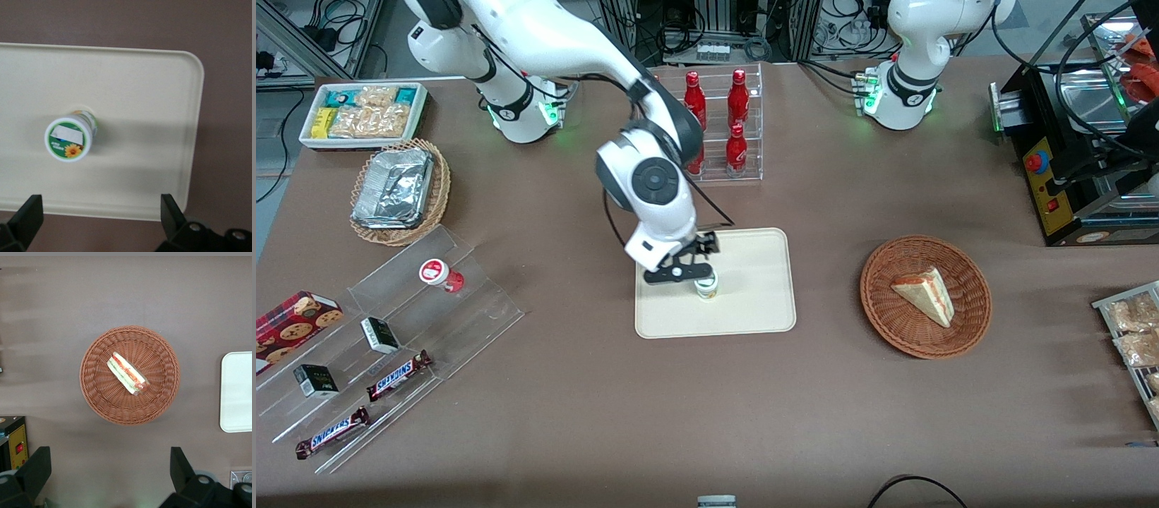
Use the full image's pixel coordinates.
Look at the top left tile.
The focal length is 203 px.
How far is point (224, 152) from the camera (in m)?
0.32
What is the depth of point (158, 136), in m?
0.32
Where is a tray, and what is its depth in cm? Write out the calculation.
Pixel: (155, 105)
Edge pixels: (67, 214), (75, 46)
Size in the image = sqrt((75 - 67)^2 + (214 - 46)^2) = 168 px
Real size: about 27.4 cm
Depth = focal length * real size / size in the image = 203 * 27.4 / 168 = 33.1 cm
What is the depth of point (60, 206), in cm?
34.6
